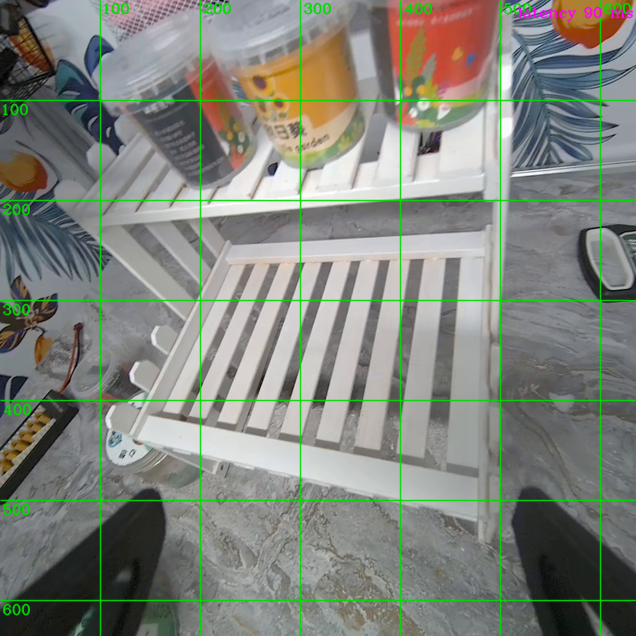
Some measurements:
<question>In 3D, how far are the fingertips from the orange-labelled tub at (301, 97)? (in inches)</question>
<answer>6.5</answer>
